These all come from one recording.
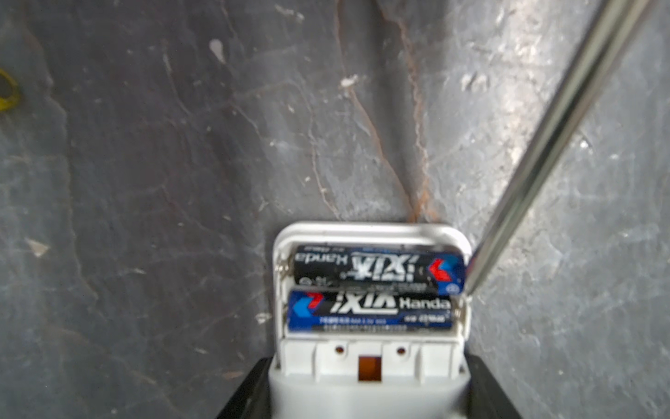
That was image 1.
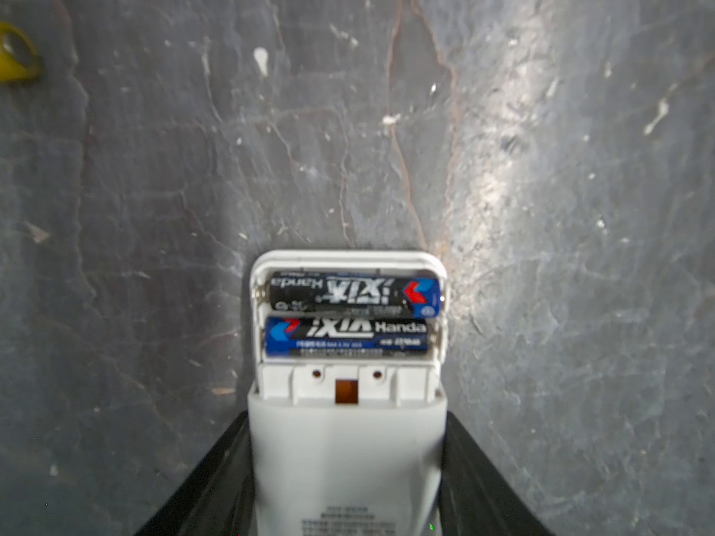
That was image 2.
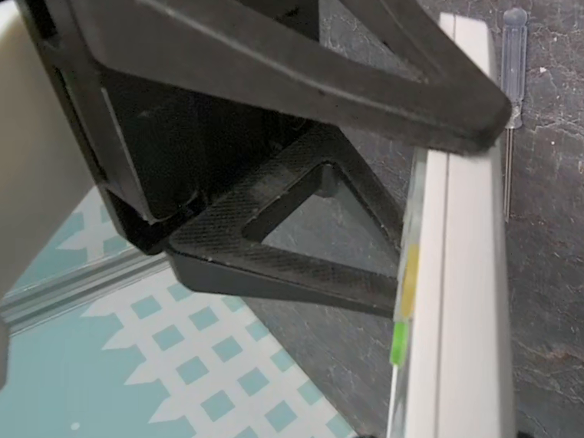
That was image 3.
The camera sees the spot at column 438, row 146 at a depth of 10 cm.
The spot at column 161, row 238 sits 17 cm from the camera.
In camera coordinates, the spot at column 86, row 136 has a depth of 15 cm.
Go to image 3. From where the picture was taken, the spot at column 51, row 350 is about 77 cm away.
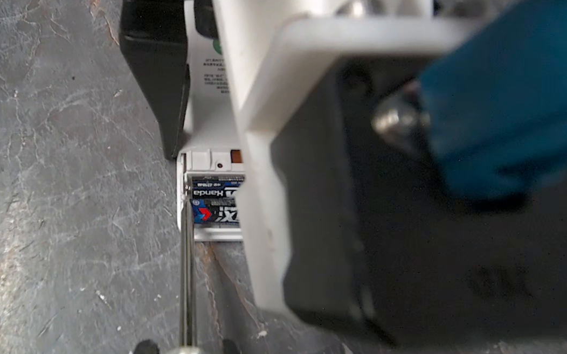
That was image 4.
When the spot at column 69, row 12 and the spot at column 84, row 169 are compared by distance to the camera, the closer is the spot at column 84, row 169.
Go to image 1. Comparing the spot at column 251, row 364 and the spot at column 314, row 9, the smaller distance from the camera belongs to the spot at column 314, row 9.
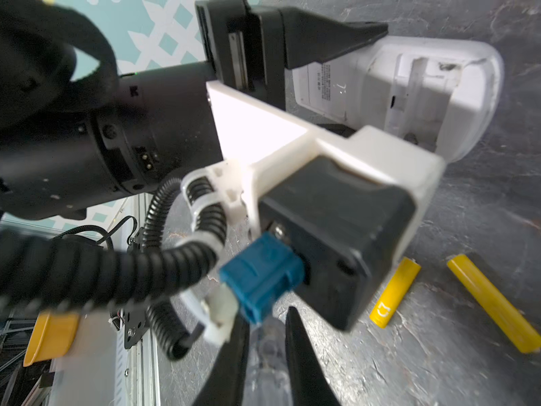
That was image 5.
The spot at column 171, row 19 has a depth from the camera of 45 cm.
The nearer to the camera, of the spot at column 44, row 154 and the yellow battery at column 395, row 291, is the spot at column 44, row 154.
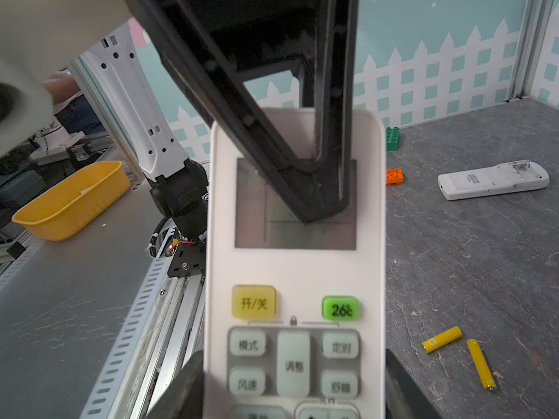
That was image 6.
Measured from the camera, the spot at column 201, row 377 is 8 cm away.
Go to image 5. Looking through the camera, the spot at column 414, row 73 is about 12 cm away.
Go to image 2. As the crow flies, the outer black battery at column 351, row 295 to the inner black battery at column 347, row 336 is 1 cm.
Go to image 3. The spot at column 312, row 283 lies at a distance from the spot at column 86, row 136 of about 7 cm.
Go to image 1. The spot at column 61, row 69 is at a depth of 9 cm.
